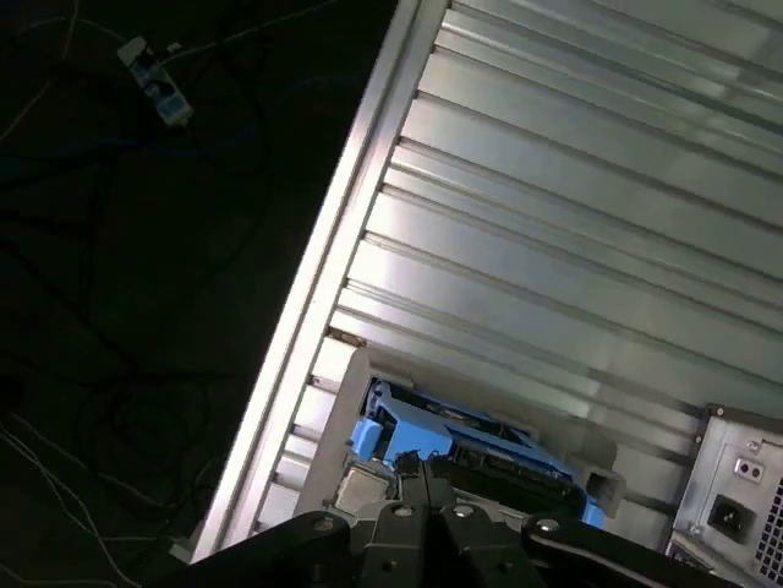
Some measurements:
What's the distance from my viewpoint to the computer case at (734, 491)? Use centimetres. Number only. 33.8
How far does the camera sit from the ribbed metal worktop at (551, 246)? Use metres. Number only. 0.379
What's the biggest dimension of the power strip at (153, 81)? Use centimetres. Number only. 23.4
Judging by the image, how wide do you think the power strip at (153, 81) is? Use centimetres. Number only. 7.1
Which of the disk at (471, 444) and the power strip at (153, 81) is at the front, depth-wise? disk
